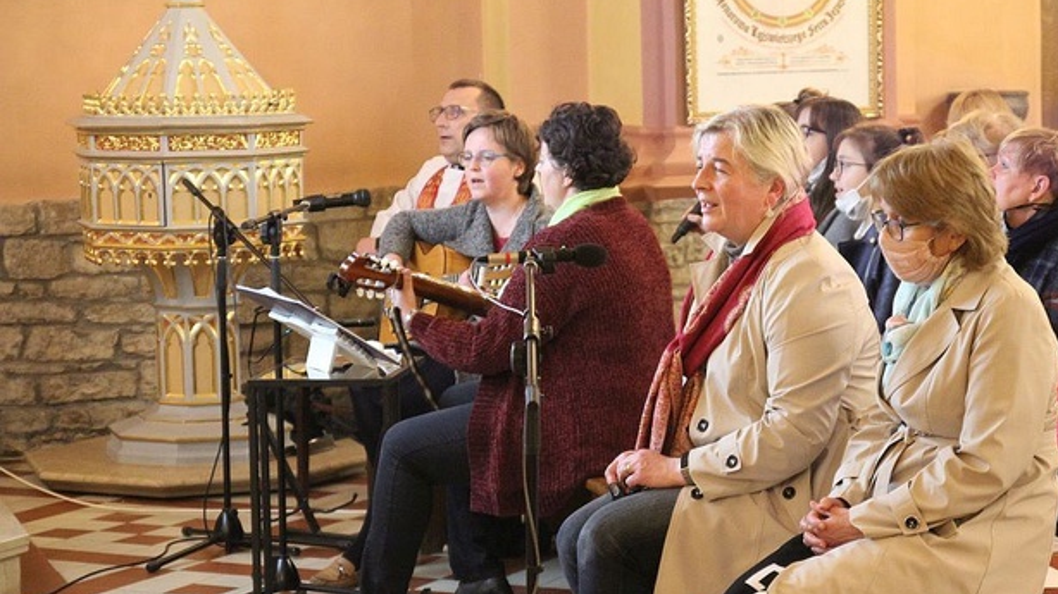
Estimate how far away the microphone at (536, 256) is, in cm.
374.8
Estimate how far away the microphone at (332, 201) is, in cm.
582.4
